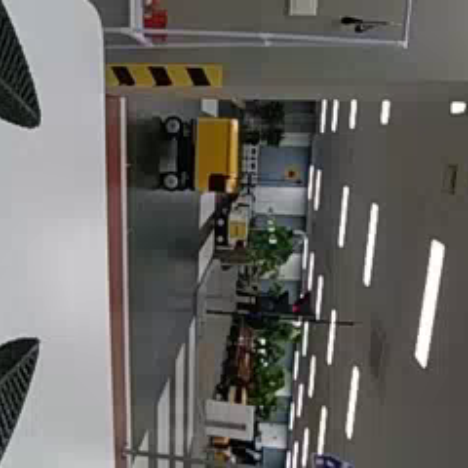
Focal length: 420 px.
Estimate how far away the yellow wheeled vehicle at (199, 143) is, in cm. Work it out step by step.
True size ≈ 69.4 cm
Edges: (199, 117), (199, 190)
Apparent size = 190 - 117 = 73 px
Distance = focal length · true size / apparent size = 420 · 69.4 / 73 = 399.3 cm
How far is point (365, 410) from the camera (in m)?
6.162
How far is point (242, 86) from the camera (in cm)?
209.0
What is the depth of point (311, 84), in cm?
203.1
